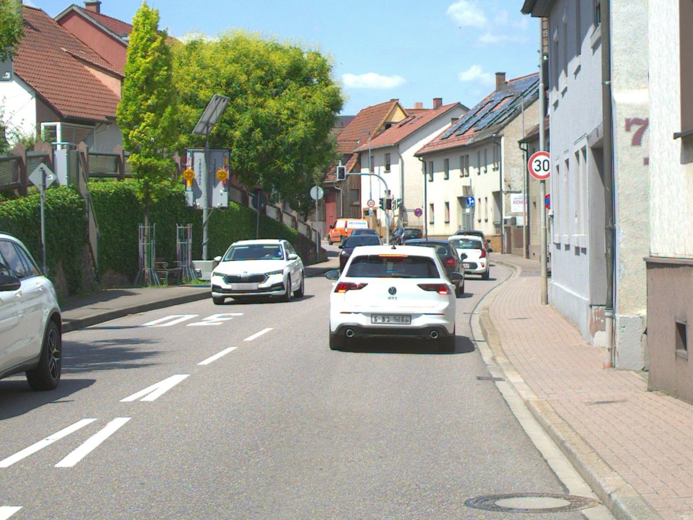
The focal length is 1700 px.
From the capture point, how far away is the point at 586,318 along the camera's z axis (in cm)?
2759

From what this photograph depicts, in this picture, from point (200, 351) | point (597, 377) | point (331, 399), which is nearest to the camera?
point (331, 399)

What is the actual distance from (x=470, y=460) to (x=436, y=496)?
195 cm

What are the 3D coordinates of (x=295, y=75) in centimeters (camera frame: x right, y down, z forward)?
(-185, -667, 6191)

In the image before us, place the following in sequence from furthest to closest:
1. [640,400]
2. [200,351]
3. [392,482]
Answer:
1. [200,351]
2. [640,400]
3. [392,482]

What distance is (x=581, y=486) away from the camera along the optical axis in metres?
10.9

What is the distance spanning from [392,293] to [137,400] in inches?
276

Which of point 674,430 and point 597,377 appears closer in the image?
point 674,430

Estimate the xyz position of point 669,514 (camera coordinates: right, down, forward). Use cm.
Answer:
(173, 136, 907)

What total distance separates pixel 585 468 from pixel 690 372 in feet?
11.5

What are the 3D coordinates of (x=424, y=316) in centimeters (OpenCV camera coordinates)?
(104, 74, 2239)

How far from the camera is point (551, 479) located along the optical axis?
1110 centimetres

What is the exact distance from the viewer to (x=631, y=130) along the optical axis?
775 inches

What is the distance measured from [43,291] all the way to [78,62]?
177 feet

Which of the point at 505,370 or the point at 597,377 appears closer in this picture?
the point at 597,377

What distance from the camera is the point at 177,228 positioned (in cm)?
5025

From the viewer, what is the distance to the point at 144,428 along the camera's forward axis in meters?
13.7

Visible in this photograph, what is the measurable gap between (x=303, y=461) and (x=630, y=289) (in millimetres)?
8938

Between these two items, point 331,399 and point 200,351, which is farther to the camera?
point 200,351

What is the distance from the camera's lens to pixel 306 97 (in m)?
61.3

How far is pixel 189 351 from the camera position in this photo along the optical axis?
76.9 ft

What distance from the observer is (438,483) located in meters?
11.0

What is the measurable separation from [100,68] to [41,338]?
55376mm
